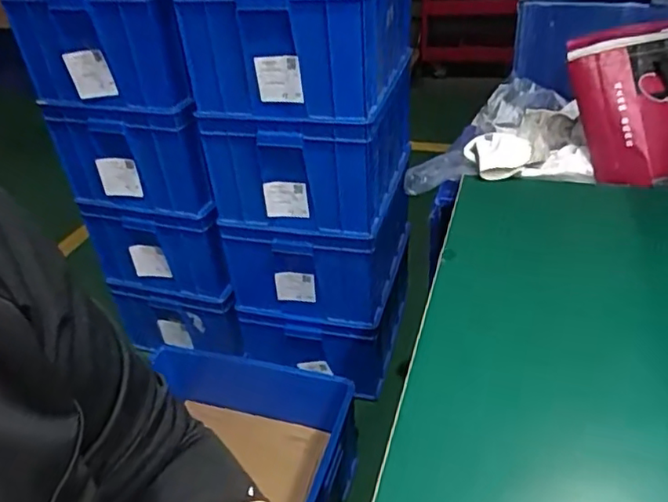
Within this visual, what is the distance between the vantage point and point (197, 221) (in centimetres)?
150.8

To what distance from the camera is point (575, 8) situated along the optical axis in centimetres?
119.1

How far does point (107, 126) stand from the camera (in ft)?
4.604

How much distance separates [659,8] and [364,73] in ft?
1.890

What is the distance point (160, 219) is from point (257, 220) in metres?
0.293

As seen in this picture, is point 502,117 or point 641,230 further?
point 502,117

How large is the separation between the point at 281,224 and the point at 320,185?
160 millimetres

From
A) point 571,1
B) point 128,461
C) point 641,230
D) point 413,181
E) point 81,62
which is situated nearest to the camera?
point 128,461

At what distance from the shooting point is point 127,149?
1.432 meters

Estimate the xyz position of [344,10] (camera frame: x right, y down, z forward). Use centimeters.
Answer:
(2.0, -45.9, 110.5)

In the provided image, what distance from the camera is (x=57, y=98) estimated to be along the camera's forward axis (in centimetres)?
139.8

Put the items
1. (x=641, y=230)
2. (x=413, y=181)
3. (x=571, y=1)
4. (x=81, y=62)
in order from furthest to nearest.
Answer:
(x=81, y=62) → (x=571, y=1) → (x=413, y=181) → (x=641, y=230)

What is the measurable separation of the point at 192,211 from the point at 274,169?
285mm

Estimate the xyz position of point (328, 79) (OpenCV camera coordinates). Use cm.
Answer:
(-1.2, -35.0, 118.3)

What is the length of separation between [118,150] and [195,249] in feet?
1.077

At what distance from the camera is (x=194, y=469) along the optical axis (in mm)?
350

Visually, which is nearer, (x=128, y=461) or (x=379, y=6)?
(x=128, y=461)

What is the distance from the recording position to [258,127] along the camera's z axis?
127.8 cm

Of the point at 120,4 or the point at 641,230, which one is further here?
the point at 120,4

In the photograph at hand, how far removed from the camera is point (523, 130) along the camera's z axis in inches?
49.72

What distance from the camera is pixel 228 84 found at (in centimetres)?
124.3

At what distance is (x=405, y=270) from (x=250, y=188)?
2.591ft

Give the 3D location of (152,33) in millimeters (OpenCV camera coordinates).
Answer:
(-389, -466, 1239)
